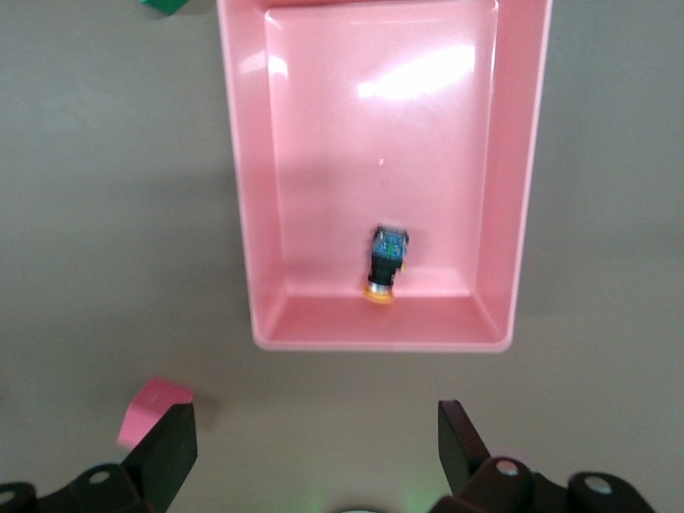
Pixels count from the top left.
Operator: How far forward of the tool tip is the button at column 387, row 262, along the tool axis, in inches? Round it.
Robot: The gripper's remaining advance to be level with the button at column 387, row 262 is 11 in.
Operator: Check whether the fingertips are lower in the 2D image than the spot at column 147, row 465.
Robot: No.
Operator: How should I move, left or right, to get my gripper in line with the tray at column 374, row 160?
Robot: To grasp the tray at column 374, row 160, the jaws have to slide right.
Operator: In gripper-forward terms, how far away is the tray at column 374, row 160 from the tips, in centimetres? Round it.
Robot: The forward offset of the tray at column 374, row 160 from the gripper's fingertips along the gripper's axis is 28 cm.
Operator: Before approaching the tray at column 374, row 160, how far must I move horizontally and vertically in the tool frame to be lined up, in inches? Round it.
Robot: The alignment correction needed for the tray at column 374, row 160 in the gripper's frame is 2 in right and 5 in up.
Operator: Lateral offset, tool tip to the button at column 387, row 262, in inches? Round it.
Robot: The sideways correction needed to align the end effector with the button at column 387, row 262 is 2 in right.
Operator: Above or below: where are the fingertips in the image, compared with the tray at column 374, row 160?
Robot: In the image, the fingertips are below the tray at column 374, row 160.
